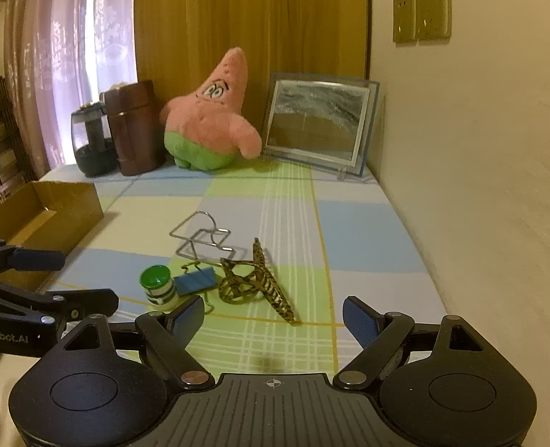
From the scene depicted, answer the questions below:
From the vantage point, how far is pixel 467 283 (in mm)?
195

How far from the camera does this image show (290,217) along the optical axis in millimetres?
358

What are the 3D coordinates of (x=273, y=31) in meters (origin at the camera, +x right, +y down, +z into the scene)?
(-0.003, -0.386, 0.441)

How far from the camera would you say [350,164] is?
0.45 m

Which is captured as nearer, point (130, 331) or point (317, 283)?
point (130, 331)

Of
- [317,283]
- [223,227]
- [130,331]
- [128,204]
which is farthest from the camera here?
[128,204]

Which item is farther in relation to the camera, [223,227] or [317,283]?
[223,227]

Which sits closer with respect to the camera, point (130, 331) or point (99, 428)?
point (99, 428)

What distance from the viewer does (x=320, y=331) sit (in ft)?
0.69

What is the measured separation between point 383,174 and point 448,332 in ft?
1.35

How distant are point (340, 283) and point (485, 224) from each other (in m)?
0.15

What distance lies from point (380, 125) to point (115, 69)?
1.51m

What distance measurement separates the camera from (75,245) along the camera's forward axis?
0.31m

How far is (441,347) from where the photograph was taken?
6.1 centimetres

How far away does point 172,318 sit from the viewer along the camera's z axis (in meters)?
0.09

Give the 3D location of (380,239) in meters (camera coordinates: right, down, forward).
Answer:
(0.130, 0.019, 0.314)

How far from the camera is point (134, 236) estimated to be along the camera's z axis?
32.9 cm

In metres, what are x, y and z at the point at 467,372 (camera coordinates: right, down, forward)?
(0.050, 0.038, 0.048)

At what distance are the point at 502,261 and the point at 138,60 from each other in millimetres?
698

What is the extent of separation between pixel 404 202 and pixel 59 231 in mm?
485

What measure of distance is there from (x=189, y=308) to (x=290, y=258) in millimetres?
193

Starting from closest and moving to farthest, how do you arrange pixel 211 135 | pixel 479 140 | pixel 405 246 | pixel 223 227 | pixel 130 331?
pixel 130 331 → pixel 479 140 → pixel 405 246 → pixel 223 227 → pixel 211 135

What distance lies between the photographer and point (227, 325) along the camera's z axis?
0.22 metres
